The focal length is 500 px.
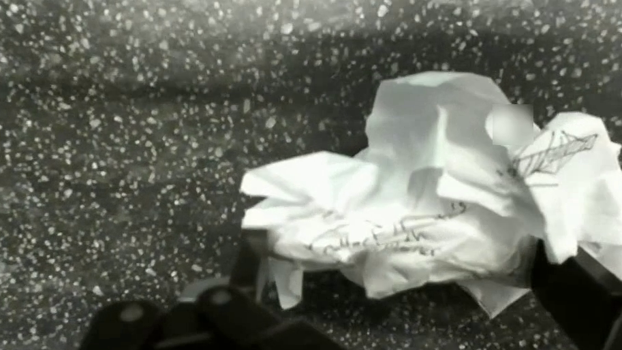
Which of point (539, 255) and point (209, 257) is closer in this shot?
point (539, 255)

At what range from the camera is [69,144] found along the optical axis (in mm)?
183

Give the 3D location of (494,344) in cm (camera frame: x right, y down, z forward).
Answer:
(7.0, 6.5, 19.1)

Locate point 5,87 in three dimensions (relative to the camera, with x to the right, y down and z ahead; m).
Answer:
(-0.110, -0.032, 0.179)

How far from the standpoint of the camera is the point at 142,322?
0.104 m

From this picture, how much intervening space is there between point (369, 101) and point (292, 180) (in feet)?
0.140

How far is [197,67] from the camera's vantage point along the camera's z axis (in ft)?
0.559

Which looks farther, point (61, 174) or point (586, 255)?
point (61, 174)

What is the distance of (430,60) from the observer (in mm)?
163

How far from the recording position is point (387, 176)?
144mm

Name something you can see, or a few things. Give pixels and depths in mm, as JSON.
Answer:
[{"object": "handwritten paper scrap", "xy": [441, 197], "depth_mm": 133}]

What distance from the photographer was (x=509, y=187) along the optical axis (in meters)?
0.133

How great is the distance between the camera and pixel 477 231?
0.138 m

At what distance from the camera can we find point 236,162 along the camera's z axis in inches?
7.05

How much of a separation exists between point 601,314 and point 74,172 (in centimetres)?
17.6

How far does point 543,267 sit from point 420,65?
2.87 inches

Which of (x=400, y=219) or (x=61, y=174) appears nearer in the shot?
(x=400, y=219)

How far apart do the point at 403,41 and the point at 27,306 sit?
182 millimetres
